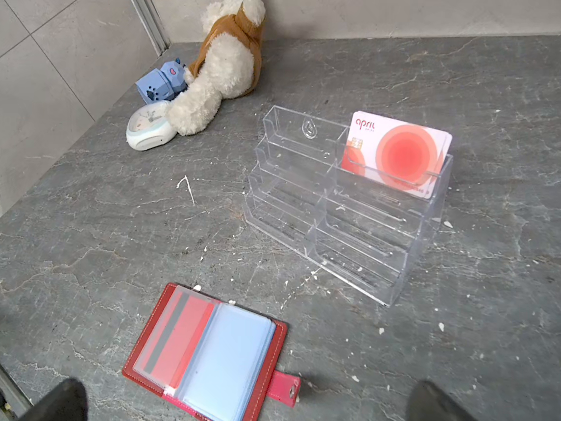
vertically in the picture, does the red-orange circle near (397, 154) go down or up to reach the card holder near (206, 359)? Down.
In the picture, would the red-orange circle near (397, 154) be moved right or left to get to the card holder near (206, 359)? Left.
